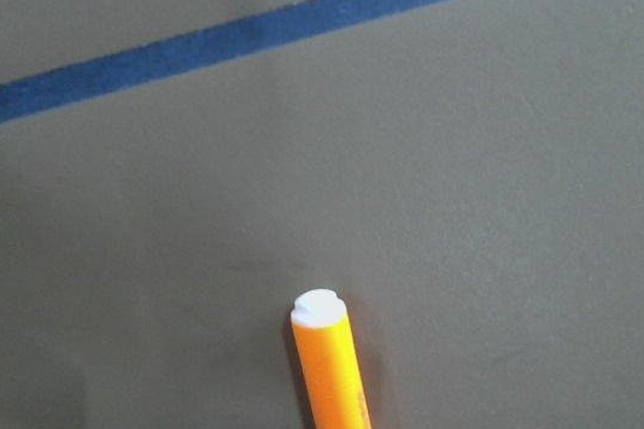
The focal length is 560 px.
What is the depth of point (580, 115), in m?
0.169
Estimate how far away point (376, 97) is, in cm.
16.3
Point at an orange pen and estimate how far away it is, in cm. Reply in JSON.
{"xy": [334, 386], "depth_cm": 15.9}
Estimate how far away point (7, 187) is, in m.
0.155
